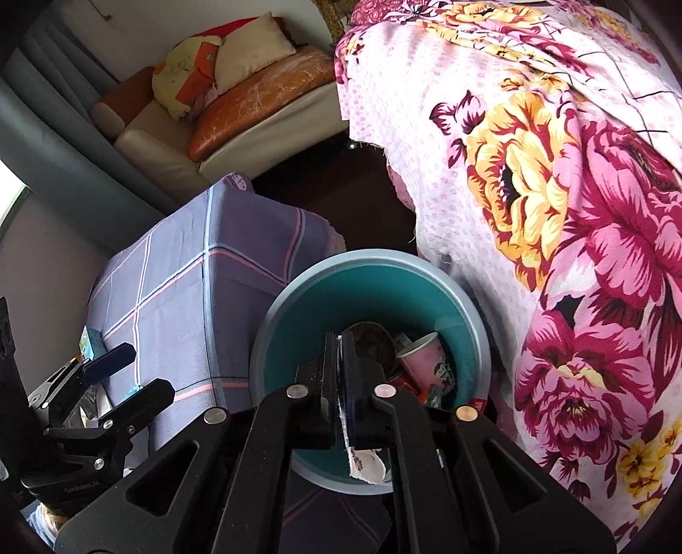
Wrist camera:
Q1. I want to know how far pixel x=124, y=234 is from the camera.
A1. 70.1 centimetres, roughly.

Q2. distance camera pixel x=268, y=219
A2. Pixel x=268, y=219 sits about 38.4 centimetres away.

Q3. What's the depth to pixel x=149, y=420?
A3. Its depth is about 10.1 centimetres.

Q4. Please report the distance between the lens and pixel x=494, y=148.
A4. Close to 13.5 centimetres.

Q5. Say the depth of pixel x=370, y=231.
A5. It's about 86.5 centimetres away.

